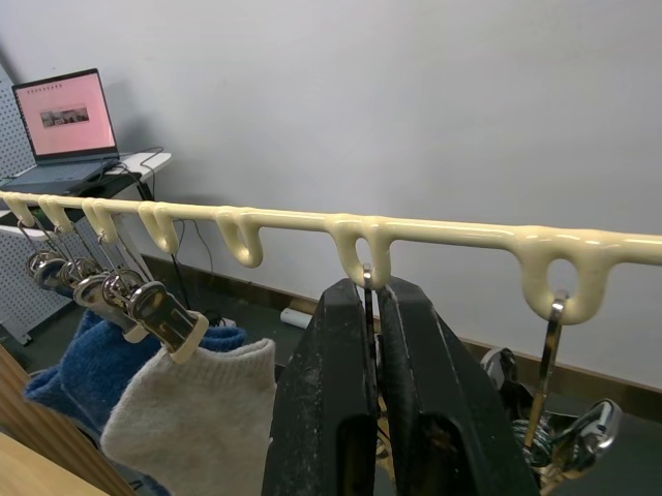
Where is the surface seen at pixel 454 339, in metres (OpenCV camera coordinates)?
(0.022, 0.017, 0.074)

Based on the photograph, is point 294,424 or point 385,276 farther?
point 385,276

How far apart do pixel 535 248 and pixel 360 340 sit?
40 millimetres

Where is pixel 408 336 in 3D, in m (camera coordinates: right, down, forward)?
(0.014, 0.017, 0.073)

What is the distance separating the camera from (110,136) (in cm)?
104.8

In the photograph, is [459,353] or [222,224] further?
[222,224]

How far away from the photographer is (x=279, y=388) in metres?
0.07

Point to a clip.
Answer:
(367, 310)

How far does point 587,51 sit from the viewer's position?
0.61m

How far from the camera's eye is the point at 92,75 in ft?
3.30

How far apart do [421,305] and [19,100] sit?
4.680 feet

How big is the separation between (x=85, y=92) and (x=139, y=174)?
0.28 metres

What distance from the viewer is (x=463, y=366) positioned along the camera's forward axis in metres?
0.07

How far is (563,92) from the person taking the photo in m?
0.66

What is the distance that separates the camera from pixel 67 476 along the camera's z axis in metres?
0.33

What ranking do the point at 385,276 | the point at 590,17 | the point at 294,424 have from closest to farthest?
the point at 294,424 → the point at 385,276 → the point at 590,17

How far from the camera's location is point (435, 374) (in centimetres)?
6.5
